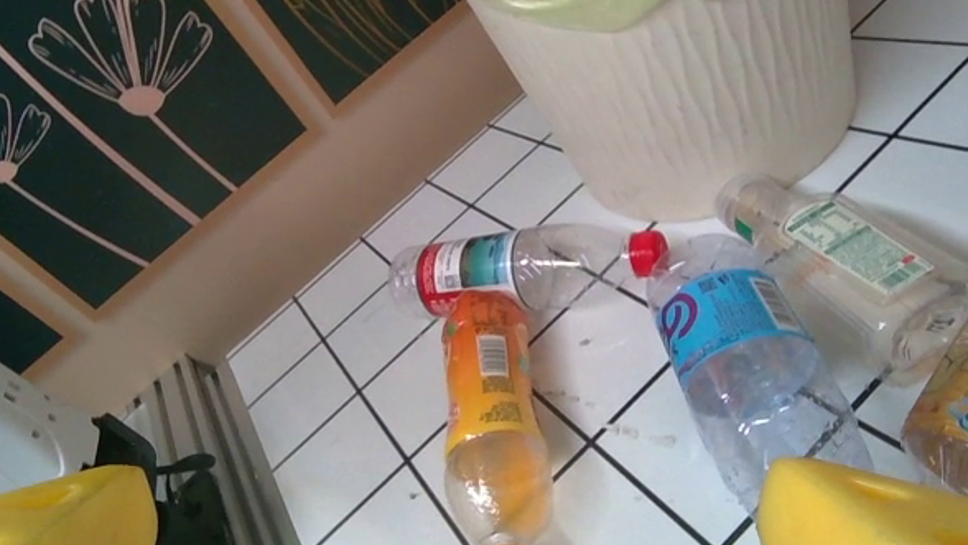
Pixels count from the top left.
Prompt: Judged from the camera's view, is the sentence 'the blue-labelled bottle @ (764, 399) is not on the gripper's right' true or false?
Response: false

Prompt: Pushing the orange bottle @ (497, 468) in a straight line until it touches the blue-labelled bottle @ (764, 399): which way does the orange bottle @ (497, 468) travel in the camera's view, right or left?
Response: right

